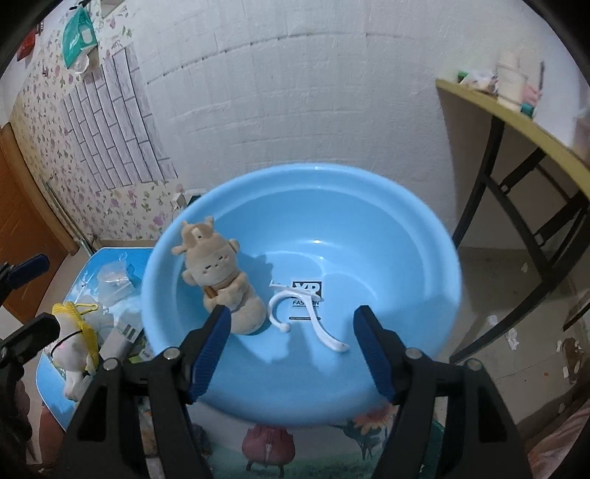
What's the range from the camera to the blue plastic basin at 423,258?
Approx. 16.5 centimetres.
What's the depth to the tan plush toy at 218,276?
Approx. 18.0 centimetres.
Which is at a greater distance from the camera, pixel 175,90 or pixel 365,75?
Pixel 175,90.
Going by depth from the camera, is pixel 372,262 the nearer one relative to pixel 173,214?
Yes.
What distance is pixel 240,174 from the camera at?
Approx. 71.8 centimetres.
